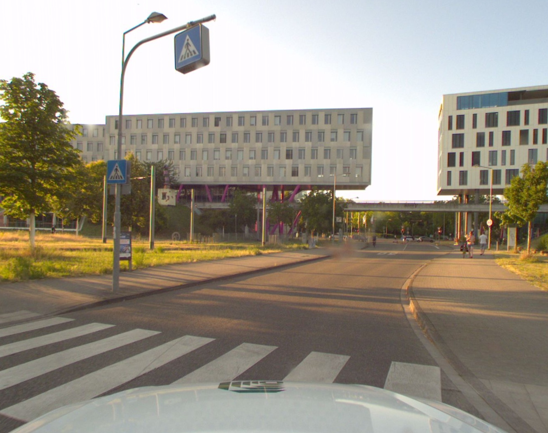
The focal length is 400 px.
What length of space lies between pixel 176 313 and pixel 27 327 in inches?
95.2

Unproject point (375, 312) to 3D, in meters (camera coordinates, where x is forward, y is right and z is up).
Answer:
(7.65, 1.89, -1.81)

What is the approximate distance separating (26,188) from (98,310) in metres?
11.7

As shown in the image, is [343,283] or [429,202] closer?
[343,283]

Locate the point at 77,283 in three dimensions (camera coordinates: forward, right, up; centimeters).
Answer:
(1018, -525, -177)

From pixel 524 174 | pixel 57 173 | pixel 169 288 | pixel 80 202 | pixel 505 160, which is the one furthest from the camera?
pixel 505 160

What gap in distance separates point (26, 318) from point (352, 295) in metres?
7.11

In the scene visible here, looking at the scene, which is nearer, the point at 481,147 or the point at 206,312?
the point at 206,312

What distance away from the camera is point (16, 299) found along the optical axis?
7.99m

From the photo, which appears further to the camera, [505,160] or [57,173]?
[505,160]

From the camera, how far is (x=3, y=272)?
10.3 metres

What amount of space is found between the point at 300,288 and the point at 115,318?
18.3ft

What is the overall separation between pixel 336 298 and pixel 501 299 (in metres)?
3.44

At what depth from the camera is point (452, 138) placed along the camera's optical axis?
78.0 meters

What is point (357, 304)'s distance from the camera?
8.49 m

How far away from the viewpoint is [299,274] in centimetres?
1520

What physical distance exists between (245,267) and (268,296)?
6.97 metres

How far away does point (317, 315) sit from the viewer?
24.2 ft

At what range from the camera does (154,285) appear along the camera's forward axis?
10.7 meters

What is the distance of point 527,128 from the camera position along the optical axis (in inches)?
2933

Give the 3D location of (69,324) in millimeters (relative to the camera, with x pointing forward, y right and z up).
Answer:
(6357, -3432, -1779)

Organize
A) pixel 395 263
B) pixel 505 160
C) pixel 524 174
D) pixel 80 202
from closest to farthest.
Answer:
1. pixel 395 263
2. pixel 524 174
3. pixel 80 202
4. pixel 505 160

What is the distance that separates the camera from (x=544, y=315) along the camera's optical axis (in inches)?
279
